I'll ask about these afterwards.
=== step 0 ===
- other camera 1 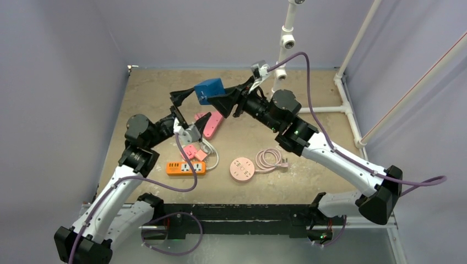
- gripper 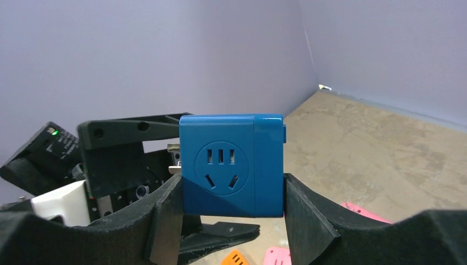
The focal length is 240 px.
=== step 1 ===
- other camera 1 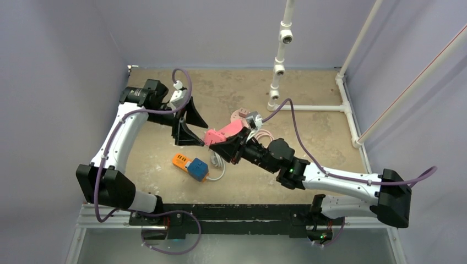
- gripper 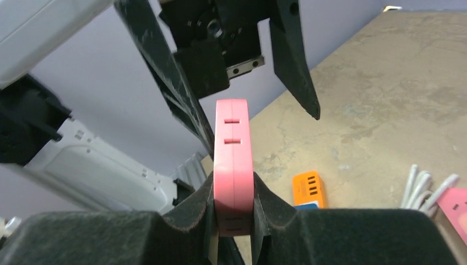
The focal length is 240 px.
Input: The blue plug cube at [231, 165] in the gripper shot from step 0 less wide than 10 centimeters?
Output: Yes
